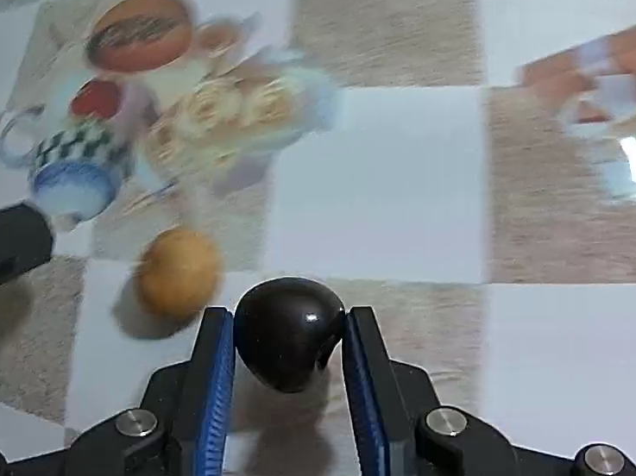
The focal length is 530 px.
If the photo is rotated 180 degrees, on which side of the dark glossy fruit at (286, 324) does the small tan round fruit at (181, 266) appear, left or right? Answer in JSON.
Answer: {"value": "right"}
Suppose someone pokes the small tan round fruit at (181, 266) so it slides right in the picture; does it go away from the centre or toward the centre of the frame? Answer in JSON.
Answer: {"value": "toward the centre"}
